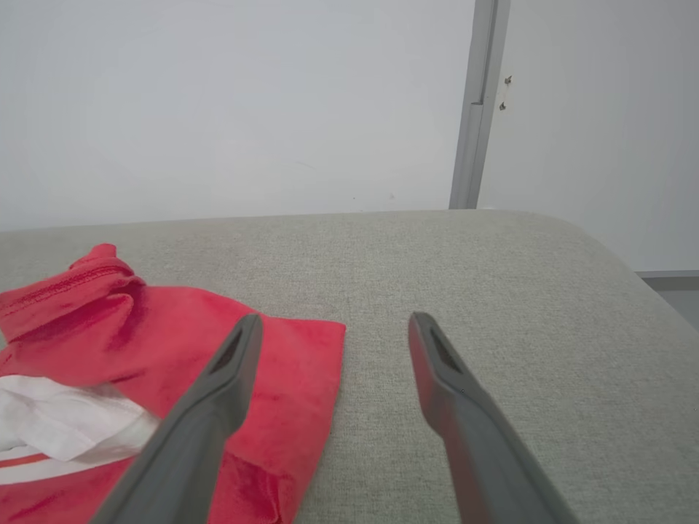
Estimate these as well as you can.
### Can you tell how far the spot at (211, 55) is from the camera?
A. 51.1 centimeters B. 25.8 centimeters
A. 51.1 centimeters

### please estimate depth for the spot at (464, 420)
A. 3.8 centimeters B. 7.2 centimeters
B. 7.2 centimeters

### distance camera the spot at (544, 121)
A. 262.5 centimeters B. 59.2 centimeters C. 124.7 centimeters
B. 59.2 centimeters

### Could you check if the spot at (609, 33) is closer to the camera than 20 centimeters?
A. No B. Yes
A. No

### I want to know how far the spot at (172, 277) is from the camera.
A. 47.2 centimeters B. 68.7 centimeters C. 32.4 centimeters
C. 32.4 centimeters

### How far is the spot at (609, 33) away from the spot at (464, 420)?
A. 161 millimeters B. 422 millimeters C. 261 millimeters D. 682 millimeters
D. 682 millimeters

